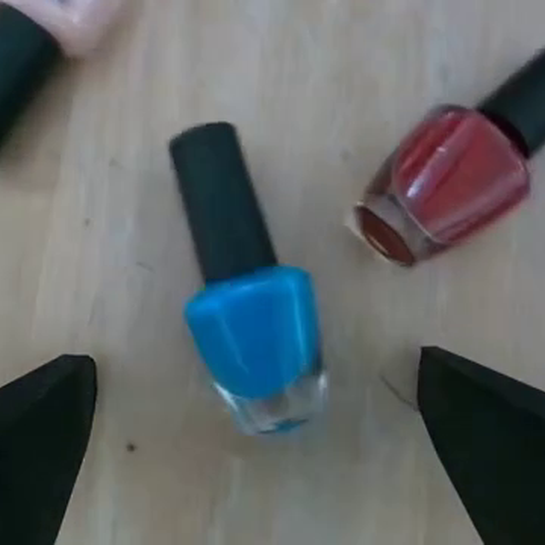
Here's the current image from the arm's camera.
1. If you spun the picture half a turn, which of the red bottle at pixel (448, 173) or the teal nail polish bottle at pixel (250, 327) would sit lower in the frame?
The red bottle
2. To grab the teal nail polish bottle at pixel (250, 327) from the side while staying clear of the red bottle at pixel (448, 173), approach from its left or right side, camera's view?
Left
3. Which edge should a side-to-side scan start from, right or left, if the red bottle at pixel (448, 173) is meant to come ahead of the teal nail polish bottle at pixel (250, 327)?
Right
